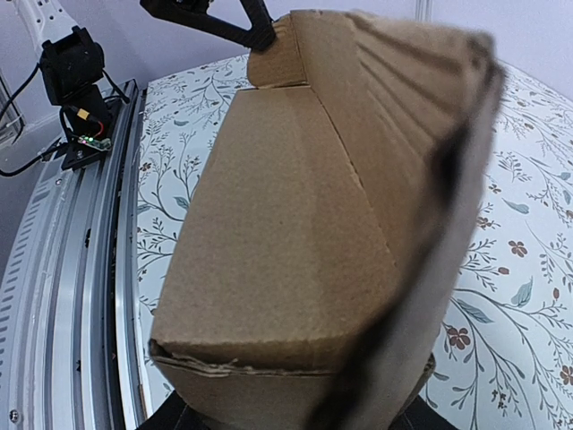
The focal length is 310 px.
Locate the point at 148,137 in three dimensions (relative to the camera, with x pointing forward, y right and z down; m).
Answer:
(0.354, -0.178, -0.096)

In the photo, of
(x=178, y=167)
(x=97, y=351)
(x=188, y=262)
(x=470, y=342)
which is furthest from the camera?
(x=178, y=167)

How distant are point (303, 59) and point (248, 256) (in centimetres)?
14.2

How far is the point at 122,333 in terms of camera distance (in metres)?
0.19

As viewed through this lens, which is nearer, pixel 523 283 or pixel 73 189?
pixel 523 283

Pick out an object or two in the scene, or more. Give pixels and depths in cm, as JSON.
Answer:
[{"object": "box", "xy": [295, 224], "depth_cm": 7.1}]

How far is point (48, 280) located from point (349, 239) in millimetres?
270

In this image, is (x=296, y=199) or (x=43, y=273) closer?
(x=296, y=199)

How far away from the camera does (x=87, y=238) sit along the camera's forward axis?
0.24m

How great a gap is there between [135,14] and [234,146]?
570 mm

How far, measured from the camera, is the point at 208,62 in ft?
1.85

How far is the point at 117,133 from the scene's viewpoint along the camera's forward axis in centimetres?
37.7

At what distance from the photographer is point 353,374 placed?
0.156ft

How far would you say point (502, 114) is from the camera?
32.9 centimetres

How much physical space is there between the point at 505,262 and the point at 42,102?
2.653 feet

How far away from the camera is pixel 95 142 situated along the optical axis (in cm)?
33.4

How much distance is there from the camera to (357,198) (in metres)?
0.08

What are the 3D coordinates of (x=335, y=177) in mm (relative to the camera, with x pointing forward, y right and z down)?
(86, 13, -10)
